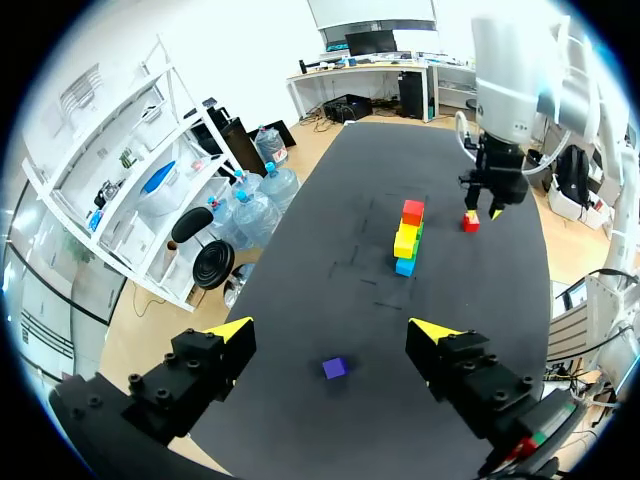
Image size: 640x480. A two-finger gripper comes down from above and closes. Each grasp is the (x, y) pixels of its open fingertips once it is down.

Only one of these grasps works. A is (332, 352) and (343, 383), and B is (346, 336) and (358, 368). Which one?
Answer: A

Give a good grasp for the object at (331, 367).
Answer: [[322, 372], [352, 363]]

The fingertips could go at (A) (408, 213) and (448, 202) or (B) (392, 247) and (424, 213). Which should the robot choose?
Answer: B

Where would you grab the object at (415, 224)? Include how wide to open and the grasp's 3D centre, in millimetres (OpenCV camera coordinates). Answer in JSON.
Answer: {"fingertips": [[393, 223], [424, 234]], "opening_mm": 56, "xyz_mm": [130, -25, 328]}

